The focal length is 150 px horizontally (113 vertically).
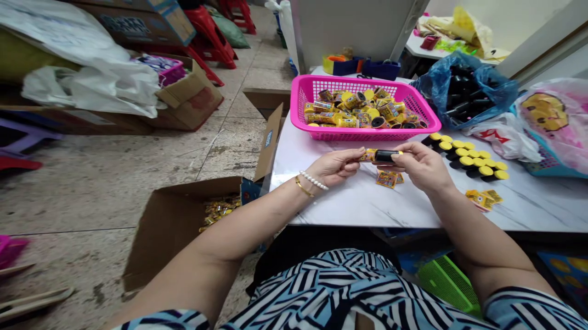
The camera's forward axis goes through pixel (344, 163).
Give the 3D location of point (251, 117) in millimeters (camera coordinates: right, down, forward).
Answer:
(-825, -540, 1314)

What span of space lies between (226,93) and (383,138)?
1.806m

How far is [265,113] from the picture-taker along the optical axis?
97.5cm

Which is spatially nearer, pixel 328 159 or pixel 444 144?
pixel 328 159

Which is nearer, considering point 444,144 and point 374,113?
point 374,113

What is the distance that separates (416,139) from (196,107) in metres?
1.491

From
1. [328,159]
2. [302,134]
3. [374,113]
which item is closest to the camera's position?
[328,159]

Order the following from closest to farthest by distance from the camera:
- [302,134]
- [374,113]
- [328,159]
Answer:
[328,159], [374,113], [302,134]

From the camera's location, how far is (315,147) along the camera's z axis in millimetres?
376

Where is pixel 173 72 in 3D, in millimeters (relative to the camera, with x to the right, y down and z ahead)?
(-1062, -747, 922)

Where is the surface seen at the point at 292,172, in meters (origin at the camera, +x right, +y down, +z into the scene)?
(-0.116, 0.027, 0.328)

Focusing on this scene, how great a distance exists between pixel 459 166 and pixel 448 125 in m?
0.161

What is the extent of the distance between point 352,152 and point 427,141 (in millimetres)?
300

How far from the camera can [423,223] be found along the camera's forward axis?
31.7 cm

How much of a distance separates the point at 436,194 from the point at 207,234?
0.358 m

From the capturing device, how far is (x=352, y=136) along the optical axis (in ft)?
1.188

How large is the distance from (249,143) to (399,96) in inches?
45.50

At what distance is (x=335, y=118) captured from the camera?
1.065 feet

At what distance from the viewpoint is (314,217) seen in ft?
0.947

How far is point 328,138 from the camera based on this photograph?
367mm

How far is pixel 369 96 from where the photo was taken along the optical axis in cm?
42.0

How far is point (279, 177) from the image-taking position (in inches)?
12.63

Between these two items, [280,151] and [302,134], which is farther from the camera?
[302,134]
